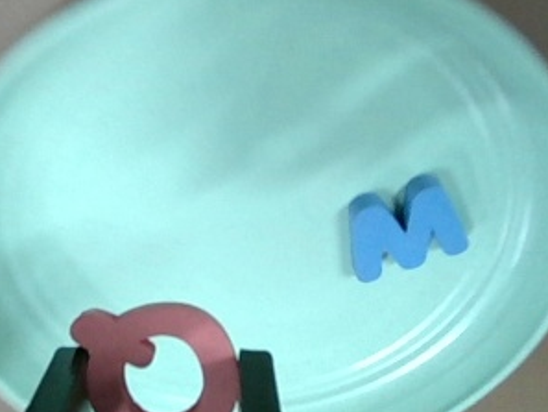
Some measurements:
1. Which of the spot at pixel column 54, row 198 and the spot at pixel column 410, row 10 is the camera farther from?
The spot at pixel column 54, row 198.
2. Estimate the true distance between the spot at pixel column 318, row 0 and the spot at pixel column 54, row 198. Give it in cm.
10.3 centimetres.
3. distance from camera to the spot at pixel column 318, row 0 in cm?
19.6 centimetres.
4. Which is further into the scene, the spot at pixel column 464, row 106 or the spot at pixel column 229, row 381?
The spot at pixel column 464, row 106.
